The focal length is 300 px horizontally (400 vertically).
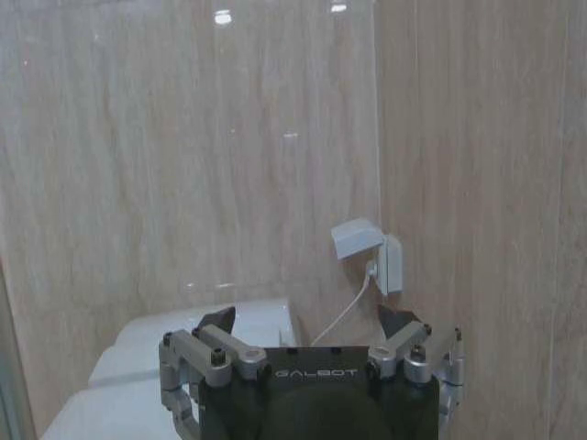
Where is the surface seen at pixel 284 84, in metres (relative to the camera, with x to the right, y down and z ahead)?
(-0.033, -0.276, 0.785)

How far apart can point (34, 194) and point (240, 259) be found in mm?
570

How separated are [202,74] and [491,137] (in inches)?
26.10

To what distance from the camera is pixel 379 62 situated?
76.4 cm

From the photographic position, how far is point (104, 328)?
85.6 cm

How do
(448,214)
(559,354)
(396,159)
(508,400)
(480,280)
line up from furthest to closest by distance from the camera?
1. (396,159)
2. (448,214)
3. (480,280)
4. (508,400)
5. (559,354)

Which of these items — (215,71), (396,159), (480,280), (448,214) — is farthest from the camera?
(215,71)

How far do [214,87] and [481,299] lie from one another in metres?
0.691

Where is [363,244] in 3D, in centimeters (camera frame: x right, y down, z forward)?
(15.7, 3.5, 70.5)

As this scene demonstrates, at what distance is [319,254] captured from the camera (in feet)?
2.795

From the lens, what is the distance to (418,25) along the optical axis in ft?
1.831

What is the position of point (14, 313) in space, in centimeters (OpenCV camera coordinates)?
(-80.6, 19.0, 84.5)

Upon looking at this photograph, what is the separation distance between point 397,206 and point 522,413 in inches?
16.03

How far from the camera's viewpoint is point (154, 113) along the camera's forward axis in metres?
0.781

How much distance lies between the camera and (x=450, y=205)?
19.39 inches

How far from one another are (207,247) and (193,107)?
0.930ft

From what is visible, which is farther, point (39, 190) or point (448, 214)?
point (39, 190)

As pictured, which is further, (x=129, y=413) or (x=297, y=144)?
(x=297, y=144)

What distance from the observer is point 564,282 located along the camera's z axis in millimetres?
301

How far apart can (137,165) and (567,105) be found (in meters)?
0.858

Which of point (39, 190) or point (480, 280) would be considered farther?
point (39, 190)

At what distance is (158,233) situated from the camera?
82.5 cm

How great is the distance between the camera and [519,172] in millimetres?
348
